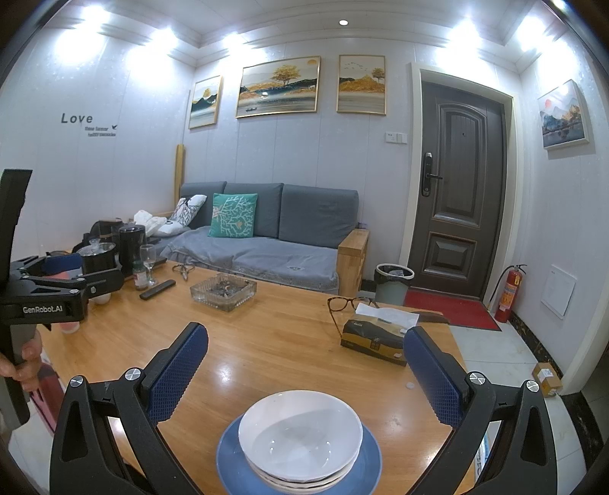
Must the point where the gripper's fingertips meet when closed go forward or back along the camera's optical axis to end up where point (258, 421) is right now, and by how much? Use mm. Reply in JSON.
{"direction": "forward", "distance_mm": 66}

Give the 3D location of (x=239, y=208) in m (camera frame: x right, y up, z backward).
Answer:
(-0.530, 0.414, -1.847)

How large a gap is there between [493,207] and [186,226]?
2830 millimetres

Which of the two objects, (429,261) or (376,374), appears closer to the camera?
(376,374)

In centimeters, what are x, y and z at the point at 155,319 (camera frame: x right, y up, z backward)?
(-38.6, -15.7, -50.9)

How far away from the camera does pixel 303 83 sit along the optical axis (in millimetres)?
1614

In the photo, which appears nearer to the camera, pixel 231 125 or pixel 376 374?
pixel 376 374

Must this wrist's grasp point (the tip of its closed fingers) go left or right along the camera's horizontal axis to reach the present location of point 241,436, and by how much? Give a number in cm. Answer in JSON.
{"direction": "left", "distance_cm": 5.8}

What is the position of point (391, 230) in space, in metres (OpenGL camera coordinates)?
(0.699, 0.224, -1.763)

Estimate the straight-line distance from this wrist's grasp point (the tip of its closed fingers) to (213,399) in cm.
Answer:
31.4

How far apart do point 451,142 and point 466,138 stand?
18.1 cm

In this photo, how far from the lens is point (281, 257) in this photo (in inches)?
58.54

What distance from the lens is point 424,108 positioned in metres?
1.55

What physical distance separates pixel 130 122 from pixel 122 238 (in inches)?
65.45

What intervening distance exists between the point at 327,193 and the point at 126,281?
146.1cm

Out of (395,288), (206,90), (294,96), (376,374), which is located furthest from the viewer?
(206,90)

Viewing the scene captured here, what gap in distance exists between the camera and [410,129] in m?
1.50

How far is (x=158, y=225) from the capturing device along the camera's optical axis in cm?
167.3

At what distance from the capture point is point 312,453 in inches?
7.17

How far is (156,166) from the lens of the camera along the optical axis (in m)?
1.89

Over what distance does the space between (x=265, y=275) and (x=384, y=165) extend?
123.1 centimetres

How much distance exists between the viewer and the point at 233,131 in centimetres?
194.5

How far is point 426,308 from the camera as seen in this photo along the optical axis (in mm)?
1672

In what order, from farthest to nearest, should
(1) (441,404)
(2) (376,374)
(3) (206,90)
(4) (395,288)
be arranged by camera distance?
(3) (206,90)
(4) (395,288)
(2) (376,374)
(1) (441,404)

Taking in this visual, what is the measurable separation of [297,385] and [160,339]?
12.77 inches

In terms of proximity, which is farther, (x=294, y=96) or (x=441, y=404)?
(x=294, y=96)

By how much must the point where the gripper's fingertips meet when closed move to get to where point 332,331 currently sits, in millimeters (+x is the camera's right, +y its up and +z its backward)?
(71, -144, -430)
